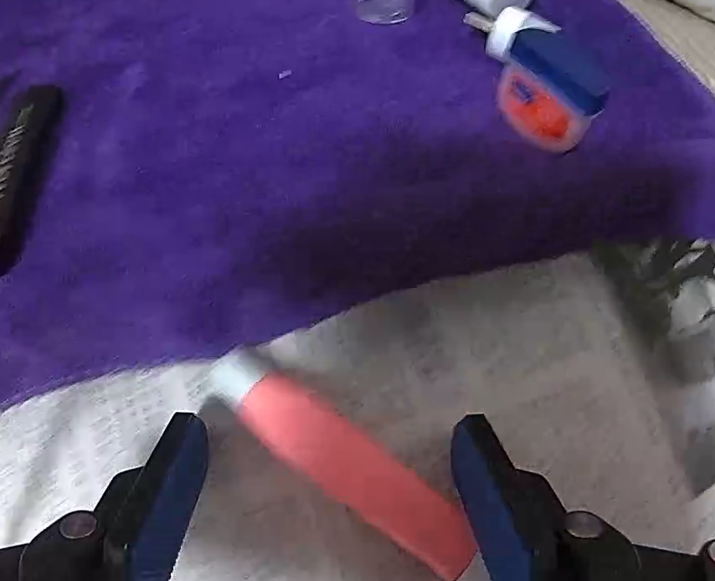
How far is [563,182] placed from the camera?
116 millimetres

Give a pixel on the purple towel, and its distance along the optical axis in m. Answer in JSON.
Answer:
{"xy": [254, 148], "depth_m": 0.156}

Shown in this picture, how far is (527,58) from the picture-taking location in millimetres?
142

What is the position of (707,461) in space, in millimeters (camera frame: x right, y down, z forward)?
(107, 51, 123)

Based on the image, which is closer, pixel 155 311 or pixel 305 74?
pixel 155 311

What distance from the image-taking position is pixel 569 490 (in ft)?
0.392

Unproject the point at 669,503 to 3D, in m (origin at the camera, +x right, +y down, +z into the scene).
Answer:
(0.089, 0.060, 0.117)

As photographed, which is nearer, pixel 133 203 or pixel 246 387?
pixel 246 387

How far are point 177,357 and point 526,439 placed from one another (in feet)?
0.304

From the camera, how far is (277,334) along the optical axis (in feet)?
0.428

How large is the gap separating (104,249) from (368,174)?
82mm

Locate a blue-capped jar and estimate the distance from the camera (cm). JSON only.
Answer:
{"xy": [551, 98], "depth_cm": 14.4}

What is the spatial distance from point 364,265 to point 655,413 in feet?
0.317

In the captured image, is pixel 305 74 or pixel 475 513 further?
pixel 305 74

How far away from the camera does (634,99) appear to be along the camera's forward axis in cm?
16.6

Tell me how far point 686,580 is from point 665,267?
4.54 inches

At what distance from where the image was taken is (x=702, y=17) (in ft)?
0.813

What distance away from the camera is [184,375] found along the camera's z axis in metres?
0.128

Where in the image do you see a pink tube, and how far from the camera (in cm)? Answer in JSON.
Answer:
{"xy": [379, 496], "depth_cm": 10.9}

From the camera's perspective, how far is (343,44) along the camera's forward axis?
0.184 metres
